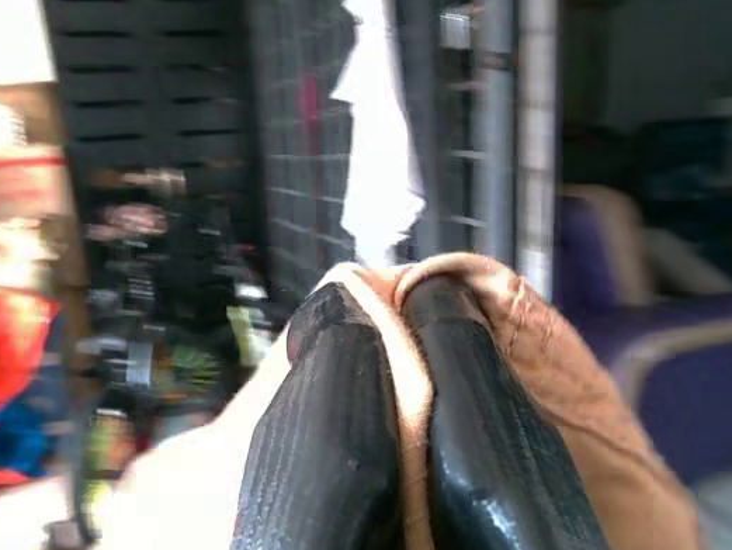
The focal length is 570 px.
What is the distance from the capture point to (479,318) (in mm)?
82

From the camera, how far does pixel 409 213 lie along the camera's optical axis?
115.7 centimetres

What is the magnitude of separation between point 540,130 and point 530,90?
2.72 inches

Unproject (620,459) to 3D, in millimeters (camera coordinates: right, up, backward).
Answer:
(41, -29, -94)

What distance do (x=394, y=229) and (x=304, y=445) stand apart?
1.154 meters

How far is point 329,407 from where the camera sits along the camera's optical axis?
0.207ft

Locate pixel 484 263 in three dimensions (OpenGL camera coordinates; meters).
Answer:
(0.020, 0.002, -0.100)

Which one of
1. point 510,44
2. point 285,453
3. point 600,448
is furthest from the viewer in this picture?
point 510,44

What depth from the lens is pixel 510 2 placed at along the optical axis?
3.118 feet

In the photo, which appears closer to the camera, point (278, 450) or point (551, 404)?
point (278, 450)

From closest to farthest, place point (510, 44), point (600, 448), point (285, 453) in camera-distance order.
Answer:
point (285, 453) → point (600, 448) → point (510, 44)

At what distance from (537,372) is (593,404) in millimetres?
12

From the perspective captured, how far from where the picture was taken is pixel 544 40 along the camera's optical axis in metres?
0.957

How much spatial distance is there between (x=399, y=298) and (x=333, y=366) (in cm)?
2.5

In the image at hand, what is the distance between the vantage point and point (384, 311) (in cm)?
8.1

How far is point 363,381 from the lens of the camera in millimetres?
67

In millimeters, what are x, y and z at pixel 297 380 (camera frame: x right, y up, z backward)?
(-9, -13, -70)

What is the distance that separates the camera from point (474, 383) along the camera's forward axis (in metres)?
0.067

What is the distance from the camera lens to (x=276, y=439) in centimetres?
6.3

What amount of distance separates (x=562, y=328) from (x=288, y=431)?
55 mm

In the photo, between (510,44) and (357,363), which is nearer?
(357,363)

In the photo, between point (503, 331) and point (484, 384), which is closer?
point (484, 384)
